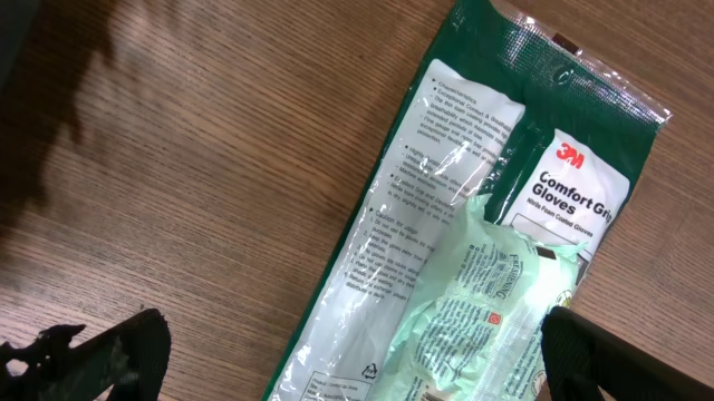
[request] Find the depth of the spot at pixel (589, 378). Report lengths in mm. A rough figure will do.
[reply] 72 millimeters
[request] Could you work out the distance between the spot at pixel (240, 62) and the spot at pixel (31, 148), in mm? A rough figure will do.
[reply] 101 millimeters
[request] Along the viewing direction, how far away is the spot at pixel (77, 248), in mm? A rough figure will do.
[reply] 168 millimeters
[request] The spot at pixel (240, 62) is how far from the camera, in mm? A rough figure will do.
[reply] 170 millimeters
